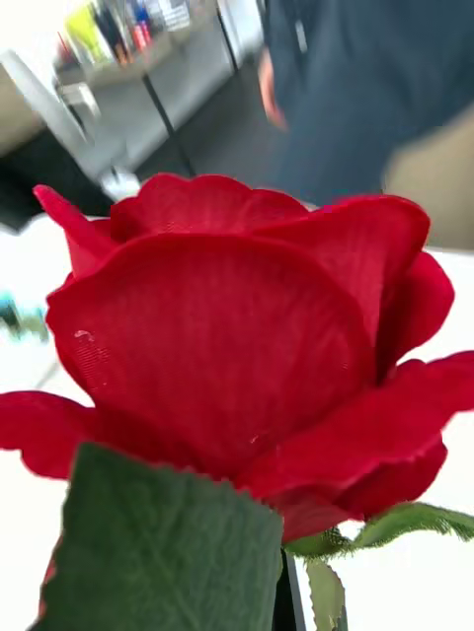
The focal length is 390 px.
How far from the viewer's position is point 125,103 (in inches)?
96.06

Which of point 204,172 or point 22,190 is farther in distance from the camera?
point 204,172

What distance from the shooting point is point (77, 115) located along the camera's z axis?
213.3cm

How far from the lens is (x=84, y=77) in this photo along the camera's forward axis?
6.249 ft

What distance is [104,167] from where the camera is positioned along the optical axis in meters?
1.751

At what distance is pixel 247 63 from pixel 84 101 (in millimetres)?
1855

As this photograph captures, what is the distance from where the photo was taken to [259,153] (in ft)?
7.157

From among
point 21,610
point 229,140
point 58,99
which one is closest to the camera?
point 21,610

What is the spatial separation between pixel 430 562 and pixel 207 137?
2641 mm

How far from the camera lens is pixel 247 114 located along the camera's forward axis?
2530mm

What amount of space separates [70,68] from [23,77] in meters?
0.256

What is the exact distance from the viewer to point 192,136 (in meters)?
2.627

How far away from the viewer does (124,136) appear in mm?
2509

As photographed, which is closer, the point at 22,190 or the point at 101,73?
the point at 22,190

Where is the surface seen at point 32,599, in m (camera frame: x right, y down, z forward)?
(-0.206, 0.293, 0.397)

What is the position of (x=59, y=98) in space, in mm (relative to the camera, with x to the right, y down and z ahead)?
(-916, -1167, 2043)

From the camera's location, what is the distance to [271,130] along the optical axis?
90.08 inches

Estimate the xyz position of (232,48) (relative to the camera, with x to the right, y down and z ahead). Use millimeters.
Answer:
(5, -2110, 3017)

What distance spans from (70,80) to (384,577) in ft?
7.863

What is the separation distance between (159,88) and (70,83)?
0.810 m

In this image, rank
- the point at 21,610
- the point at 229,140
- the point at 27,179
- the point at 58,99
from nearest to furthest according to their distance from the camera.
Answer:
the point at 21,610 < the point at 27,179 < the point at 58,99 < the point at 229,140

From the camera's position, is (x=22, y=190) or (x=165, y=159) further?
(x=165, y=159)

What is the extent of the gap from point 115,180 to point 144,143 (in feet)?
1.370
